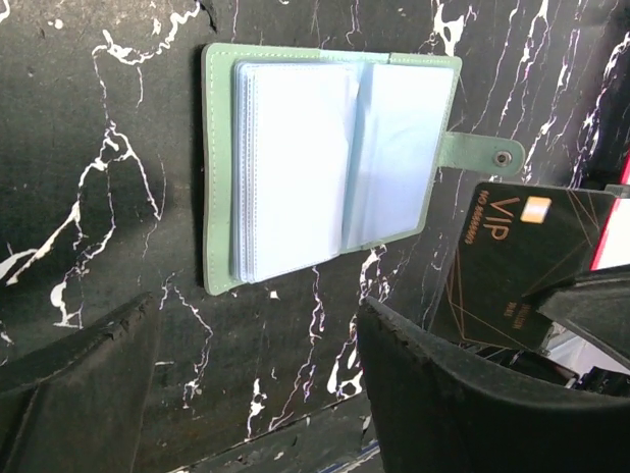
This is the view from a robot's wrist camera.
What gripper opening do I need for the black credit card (mm)?
49 mm.
distance camera the card holder at x=329, y=143
Give it in mm.
201 mm.
What distance is the black credit card from the camera at (mm)?
183 mm.
